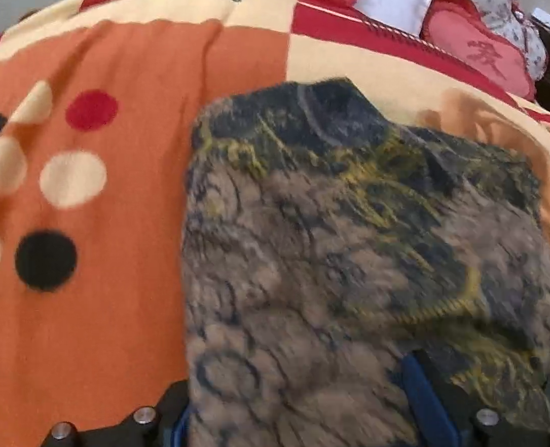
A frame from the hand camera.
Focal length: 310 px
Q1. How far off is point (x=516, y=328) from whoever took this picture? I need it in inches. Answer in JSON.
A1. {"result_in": 3.9}

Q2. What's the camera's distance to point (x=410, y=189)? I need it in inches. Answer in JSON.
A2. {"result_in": 5.3}

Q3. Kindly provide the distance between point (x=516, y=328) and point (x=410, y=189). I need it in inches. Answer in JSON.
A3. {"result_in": 3.2}

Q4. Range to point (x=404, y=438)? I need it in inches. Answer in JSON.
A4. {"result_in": 2.8}

